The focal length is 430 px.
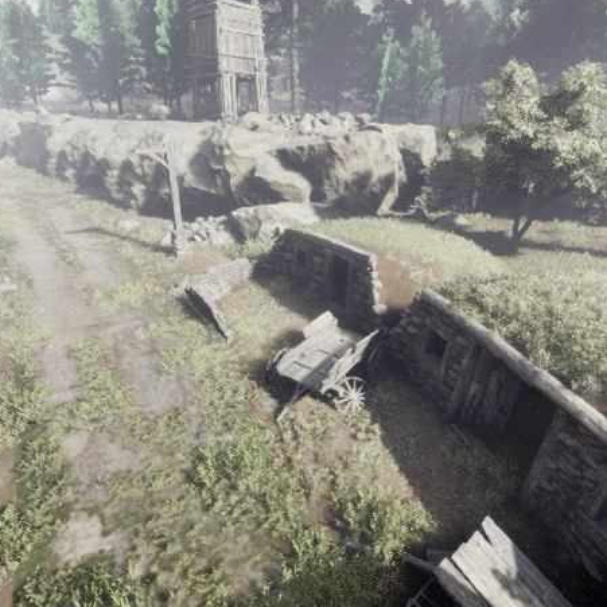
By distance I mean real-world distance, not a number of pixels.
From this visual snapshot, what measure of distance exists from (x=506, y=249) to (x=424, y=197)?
661cm

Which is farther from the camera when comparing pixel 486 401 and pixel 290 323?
pixel 290 323

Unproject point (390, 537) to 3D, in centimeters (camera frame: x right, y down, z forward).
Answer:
(168, 440, 810)

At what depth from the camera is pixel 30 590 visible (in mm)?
7566

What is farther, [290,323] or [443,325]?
[290,323]

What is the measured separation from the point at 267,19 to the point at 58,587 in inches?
1375

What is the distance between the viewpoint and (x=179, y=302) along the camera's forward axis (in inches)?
637

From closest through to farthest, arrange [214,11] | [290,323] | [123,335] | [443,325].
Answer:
[443,325] → [123,335] → [290,323] → [214,11]

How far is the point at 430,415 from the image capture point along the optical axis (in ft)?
37.0

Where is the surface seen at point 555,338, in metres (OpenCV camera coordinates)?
(5.51, 0.76, 9.02)

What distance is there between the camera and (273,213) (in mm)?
20906

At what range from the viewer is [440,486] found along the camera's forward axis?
9.44 meters

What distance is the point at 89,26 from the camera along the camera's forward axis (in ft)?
132

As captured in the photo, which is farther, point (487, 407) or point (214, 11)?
point (214, 11)

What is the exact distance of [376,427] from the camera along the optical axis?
35.6 feet

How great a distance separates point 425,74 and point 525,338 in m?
32.8

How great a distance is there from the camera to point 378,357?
41.4 ft

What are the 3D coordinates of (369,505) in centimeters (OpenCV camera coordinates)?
(140, 418, 895)

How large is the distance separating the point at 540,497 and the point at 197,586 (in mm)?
6744

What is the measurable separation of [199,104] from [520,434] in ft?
90.3

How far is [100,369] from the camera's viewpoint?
493 inches

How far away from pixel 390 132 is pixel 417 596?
72.6 ft

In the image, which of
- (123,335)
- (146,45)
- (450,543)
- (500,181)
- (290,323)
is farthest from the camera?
(146,45)
